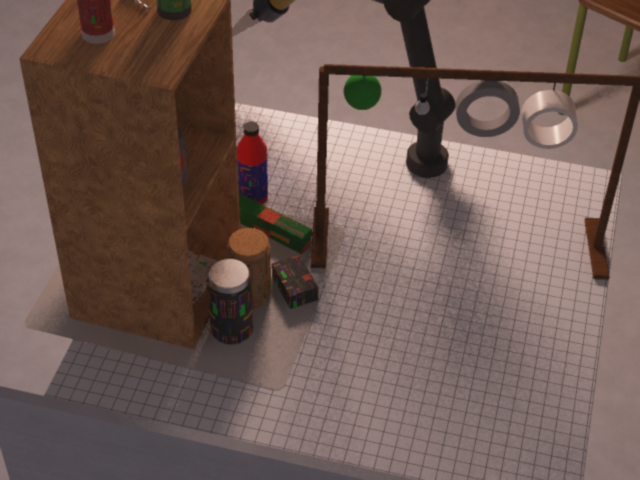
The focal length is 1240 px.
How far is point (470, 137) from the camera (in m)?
3.994
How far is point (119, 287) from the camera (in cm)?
218.7
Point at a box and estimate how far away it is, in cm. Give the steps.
Position in the image: (295, 281)
Edges: (283, 260), (307, 303)
Span in pixels = sqrt((307 - 283)^2 + (303 - 260)^2) = 49 px
Actual span ≈ 9.6 cm
Depth = focal length * actual span / span in pixels = 1240 * 9.6 / 49 = 242.9 cm
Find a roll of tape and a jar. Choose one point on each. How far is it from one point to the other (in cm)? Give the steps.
Roll of tape: pixel (484, 91), depth ≈ 213.9 cm
Jar: pixel (230, 301), depth ≈ 216.7 cm
Difference across the image ≈ 56.9 cm
Depth difference = 216.7 - 213.9 = 2.8 cm
Distance = sqrt(difference across the image^2 + depth difference^2) = sqrt(56.9^2 + 2.8^2) = 57.0 cm
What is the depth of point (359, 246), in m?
2.438
